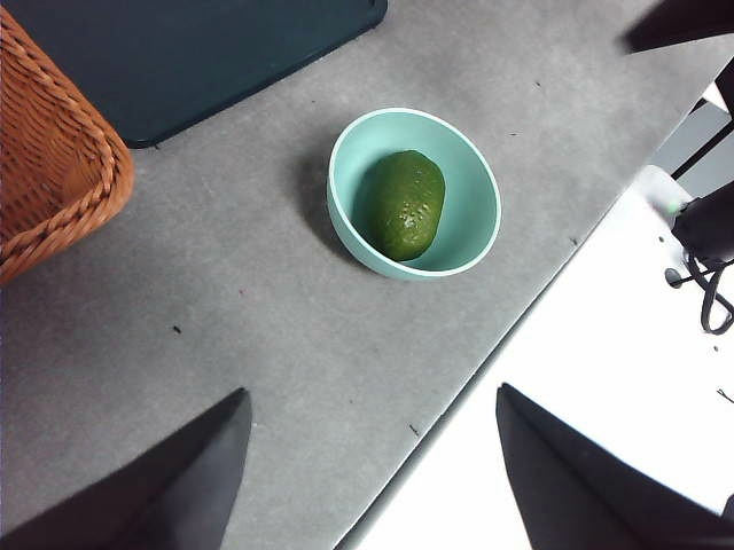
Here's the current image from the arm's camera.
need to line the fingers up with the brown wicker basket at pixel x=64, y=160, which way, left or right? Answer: left
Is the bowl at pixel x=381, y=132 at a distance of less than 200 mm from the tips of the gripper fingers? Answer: nope
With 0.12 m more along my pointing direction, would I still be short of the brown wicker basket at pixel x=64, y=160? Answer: yep
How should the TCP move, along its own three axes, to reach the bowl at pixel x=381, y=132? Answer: right by 3 mm, up by 37 mm and forward by 272 mm
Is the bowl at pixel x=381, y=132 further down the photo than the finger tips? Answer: nope
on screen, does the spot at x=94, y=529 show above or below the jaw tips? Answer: below
